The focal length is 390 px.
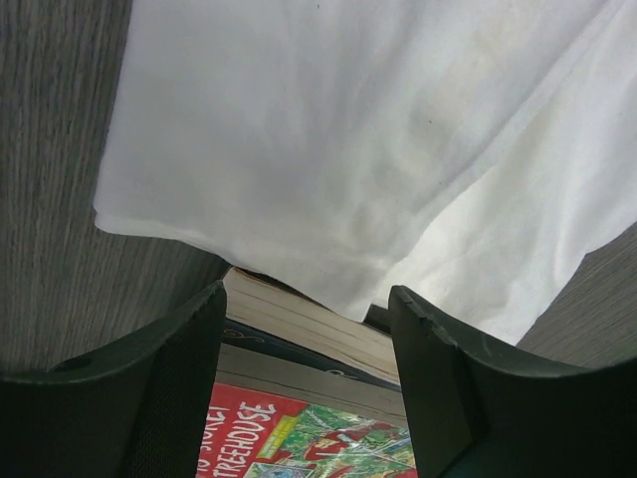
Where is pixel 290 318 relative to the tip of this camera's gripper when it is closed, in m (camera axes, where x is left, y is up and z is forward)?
(0.009, -0.015, 0.022)

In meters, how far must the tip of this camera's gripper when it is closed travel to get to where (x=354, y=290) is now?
0.030

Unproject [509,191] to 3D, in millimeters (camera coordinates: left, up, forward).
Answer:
(-77, 20, 157)

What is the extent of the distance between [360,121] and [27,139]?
0.128 meters

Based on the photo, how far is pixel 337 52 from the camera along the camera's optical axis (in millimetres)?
121

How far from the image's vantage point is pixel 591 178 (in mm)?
148

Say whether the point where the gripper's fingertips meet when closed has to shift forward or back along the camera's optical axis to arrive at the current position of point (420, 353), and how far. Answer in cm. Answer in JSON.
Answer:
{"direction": "back", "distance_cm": 4.3}

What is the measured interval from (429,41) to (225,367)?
14.2 centimetres

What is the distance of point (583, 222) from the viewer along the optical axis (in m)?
0.157

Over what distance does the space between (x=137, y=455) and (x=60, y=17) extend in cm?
13.1

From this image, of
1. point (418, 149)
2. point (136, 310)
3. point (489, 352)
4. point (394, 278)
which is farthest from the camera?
point (136, 310)

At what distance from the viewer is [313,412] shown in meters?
0.181

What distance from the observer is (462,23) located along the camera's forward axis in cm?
11.1

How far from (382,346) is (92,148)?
15.7cm

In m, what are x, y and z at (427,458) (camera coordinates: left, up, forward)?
(-0.028, -0.057, 0.101)

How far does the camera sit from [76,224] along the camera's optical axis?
17.6cm

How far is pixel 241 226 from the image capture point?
0.525 ft

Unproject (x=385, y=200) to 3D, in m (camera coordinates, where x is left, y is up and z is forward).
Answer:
(-0.025, 0.015, 0.147)

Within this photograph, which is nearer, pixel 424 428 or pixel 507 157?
pixel 424 428

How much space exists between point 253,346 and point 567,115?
0.150m

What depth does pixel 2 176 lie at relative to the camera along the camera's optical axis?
0.522 ft

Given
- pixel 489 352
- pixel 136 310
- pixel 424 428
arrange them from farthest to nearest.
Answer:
pixel 136 310 > pixel 424 428 > pixel 489 352

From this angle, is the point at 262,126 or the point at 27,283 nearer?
the point at 262,126

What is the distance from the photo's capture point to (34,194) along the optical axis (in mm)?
165

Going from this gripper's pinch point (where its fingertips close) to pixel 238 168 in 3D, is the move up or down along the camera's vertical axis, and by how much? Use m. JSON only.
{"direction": "up", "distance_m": 0.046}

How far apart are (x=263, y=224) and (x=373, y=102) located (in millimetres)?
65
